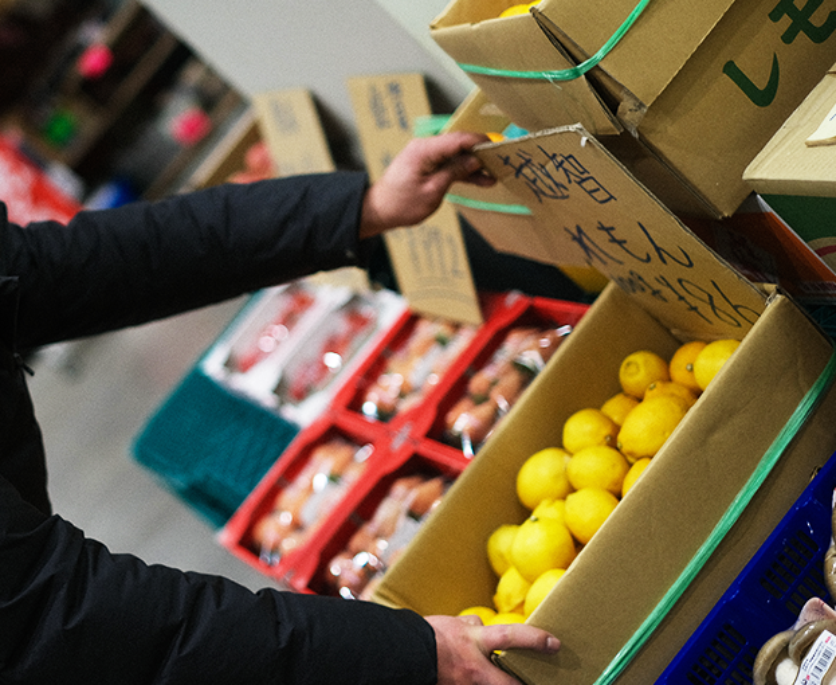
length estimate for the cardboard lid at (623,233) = 0.3 m
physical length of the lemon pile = 0.4 m
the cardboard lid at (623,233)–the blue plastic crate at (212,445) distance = 1.0 m
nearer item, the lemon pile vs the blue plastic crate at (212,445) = The lemon pile
